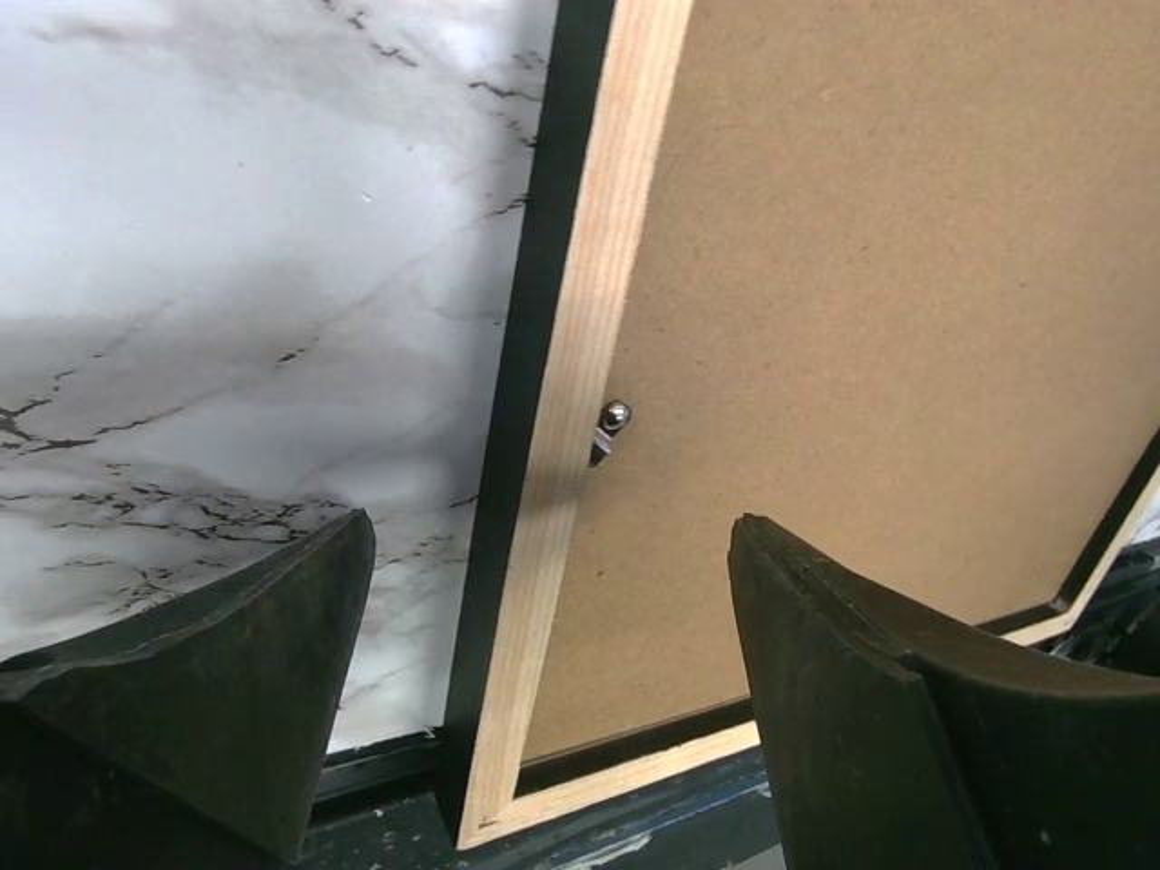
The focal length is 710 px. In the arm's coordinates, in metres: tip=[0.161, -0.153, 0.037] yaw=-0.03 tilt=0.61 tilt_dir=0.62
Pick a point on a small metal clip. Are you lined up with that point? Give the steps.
Small metal clip: at (618, 415)
Going straight down, the gripper lands at: (539, 516)
Error right in the image ≈ 0.025 m
Error up in the image ≈ 0.015 m
Image right, in the arm's axes = (cos(yaw), sin(yaw)) = (cos(-0.03), sin(-0.03)) = (1.000, -0.030)
Image up, in the arm's axes = (-sin(yaw), cos(yaw)) = (0.030, 1.000)
Move = error right × image right + error up × image up = 0.025 × (1.000, -0.030) + 0.015 × (0.030, 1.000) = (0.025, 0.014) m
Goal = tip + move = (0.161, -0.153) + (0.025, 0.014) = (0.186, -0.139) m
Length of the move = √(0.025² + 0.014²) = 0.029 m
Lined up (within 0.02 m)? 0.029 ≥ 0.02, so no
